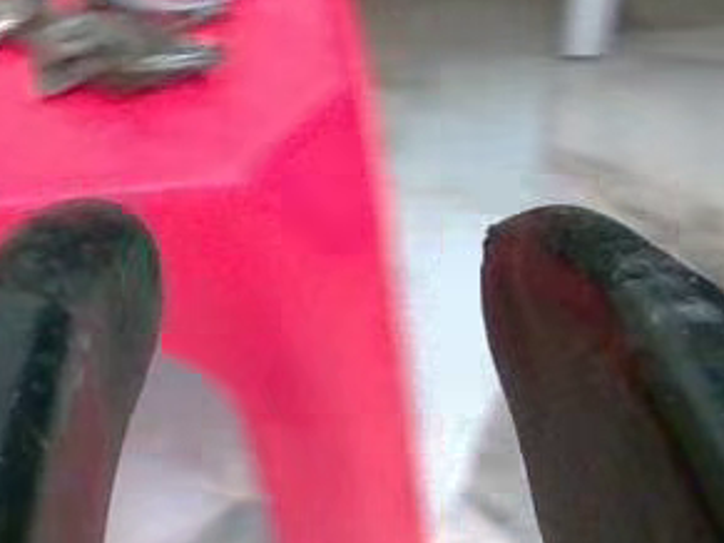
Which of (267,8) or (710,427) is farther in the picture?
(267,8)

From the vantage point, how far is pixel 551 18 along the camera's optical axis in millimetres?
998

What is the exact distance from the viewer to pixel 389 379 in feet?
1.13

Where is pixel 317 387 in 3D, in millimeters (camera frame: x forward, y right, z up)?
(322, -15, -38)

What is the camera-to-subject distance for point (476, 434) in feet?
2.26

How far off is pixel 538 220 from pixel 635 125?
83.5 centimetres

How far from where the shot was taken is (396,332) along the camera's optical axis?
33.9cm

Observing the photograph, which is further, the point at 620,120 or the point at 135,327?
the point at 620,120

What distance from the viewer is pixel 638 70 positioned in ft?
3.10

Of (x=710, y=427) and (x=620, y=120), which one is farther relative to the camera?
(x=620, y=120)

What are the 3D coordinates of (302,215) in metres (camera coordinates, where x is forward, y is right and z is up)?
(0.279, -0.017, 0.015)

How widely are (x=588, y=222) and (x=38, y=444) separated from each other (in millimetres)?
53

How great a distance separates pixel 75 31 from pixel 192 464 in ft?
1.42

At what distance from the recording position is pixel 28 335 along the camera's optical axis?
2.61 inches

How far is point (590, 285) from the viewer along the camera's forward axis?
3.07 inches

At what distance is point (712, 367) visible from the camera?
66mm

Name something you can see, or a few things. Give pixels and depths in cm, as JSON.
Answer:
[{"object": "keys", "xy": [98, 16], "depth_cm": 29.8}]

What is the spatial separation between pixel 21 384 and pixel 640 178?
0.83 m
